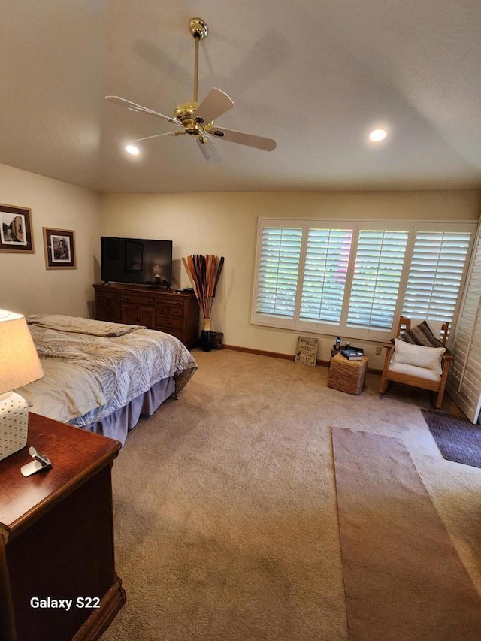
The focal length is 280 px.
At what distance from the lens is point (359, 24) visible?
1.57 metres

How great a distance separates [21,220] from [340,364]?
15.3 ft

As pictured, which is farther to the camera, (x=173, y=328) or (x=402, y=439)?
(x=173, y=328)

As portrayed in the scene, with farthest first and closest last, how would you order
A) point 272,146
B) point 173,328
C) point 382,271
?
point 173,328
point 382,271
point 272,146

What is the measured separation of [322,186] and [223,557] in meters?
3.98

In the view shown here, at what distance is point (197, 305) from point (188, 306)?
12.9 inches

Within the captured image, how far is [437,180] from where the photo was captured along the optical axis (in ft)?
10.5

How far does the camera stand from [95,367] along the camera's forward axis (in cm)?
197

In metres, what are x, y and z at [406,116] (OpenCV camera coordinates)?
(1.33, -1.63, 2.23)

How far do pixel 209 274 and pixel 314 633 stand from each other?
392cm

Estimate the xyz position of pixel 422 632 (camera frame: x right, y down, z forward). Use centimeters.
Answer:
(77, 132, 118)

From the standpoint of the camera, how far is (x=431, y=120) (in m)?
2.23

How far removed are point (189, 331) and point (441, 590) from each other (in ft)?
12.5

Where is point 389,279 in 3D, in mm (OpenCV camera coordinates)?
(1987, -541, 3707)

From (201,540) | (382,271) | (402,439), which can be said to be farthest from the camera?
(382,271)

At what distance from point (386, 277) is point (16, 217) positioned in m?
5.04

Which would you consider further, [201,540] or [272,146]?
[272,146]

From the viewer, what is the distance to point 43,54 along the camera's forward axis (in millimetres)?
2023

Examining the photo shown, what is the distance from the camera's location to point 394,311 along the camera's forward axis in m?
3.77

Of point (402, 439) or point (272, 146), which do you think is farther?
point (402, 439)

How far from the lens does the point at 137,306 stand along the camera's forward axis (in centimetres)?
464

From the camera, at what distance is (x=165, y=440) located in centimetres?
230

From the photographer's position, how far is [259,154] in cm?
304
